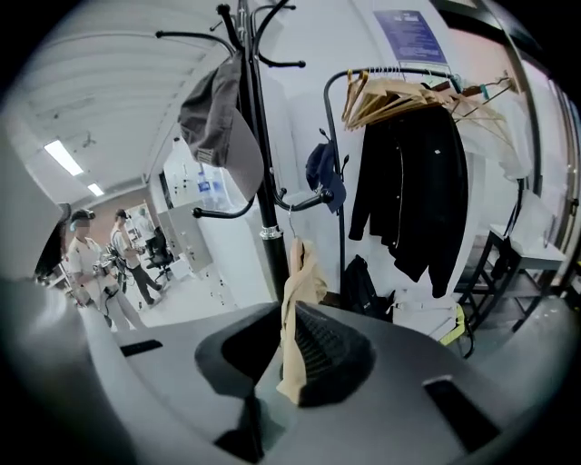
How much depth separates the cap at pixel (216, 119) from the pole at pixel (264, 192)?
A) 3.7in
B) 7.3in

A) 3.7in

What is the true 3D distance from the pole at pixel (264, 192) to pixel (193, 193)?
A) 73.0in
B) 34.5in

B) 34.5in

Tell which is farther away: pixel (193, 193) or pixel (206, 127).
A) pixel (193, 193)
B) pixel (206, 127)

A) pixel (193, 193)

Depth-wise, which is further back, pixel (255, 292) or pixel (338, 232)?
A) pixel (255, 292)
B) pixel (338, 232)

B) pixel (338, 232)

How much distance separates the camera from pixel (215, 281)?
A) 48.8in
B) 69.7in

A) 48.8in

